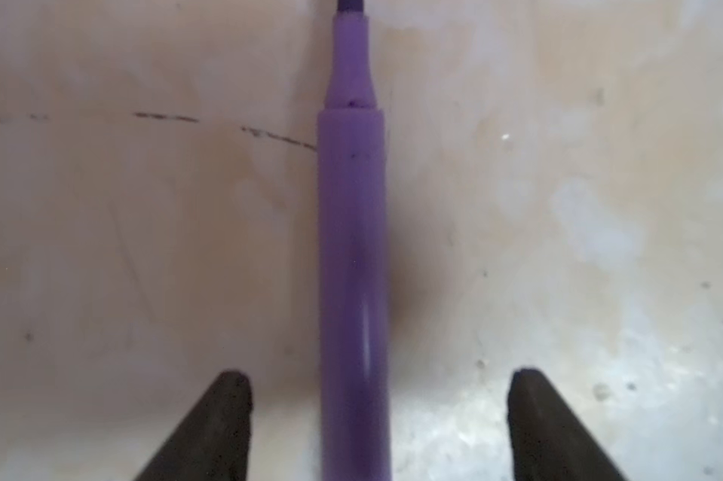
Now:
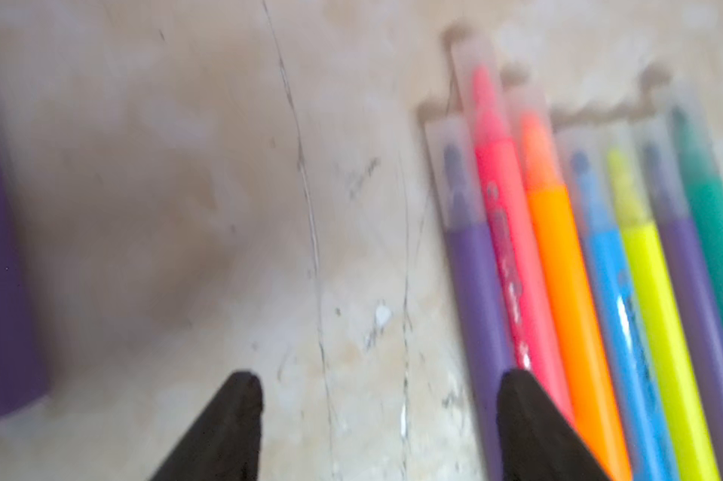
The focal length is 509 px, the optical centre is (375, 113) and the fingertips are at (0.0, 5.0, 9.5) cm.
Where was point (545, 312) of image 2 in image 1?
out of view
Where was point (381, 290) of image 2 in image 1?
out of view
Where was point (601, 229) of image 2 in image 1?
out of view
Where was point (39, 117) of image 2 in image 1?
[430, 171]
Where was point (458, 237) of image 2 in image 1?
out of view
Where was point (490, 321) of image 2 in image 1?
out of view
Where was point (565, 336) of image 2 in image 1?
out of view
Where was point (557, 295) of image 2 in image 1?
out of view
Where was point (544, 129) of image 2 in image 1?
out of view
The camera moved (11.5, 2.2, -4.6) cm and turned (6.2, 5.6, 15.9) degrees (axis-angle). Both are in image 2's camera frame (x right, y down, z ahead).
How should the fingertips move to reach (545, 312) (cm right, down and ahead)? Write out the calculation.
Match in image 1: out of view, so can't triangulate
Depth ≈ 17.1 cm
Right of the camera ≈ 5.7 cm
Down from the camera ≈ 6.3 cm
From the fingertips = (right, down, depth) - fingertips = (5.7, 6.3, 17.1) - (0.0, 5.0, 9.5) = (5.7, 1.3, 7.6) cm
Is that point where the fingertips would close? no
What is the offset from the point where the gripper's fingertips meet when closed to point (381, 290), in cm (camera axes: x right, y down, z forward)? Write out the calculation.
Match in image 1: out of view, so can't triangulate
Depth ≈ 17.6 cm
Right of the camera ≈ 0.2 cm
Down from the camera ≈ 5.8 cm
From the fingertips = (right, down, depth) - fingertips = (0.2, 5.8, 17.6) - (0.0, 5.0, 9.5) = (0.2, 0.8, 8.1) cm
Is that point where the fingertips would close? no
